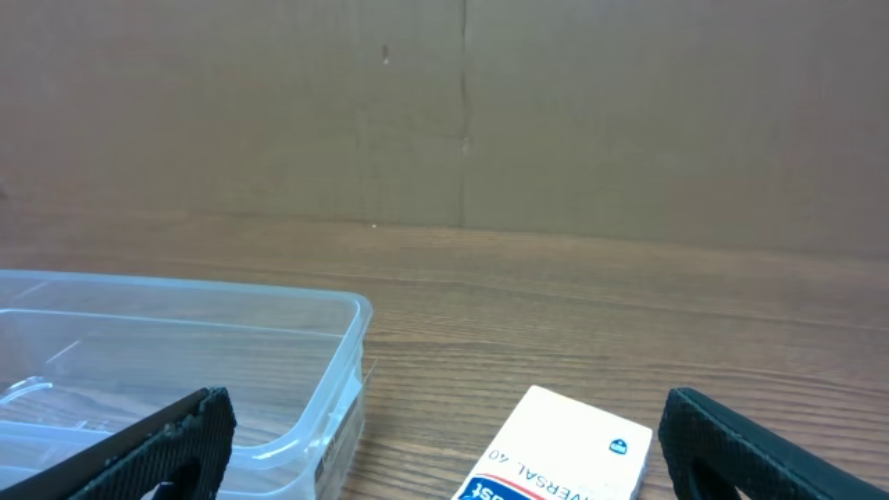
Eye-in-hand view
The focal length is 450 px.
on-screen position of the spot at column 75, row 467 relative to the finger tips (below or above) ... below
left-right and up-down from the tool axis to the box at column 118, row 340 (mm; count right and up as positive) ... (-253, -140)
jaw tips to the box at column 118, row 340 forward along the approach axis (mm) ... 214
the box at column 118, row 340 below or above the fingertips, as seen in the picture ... above
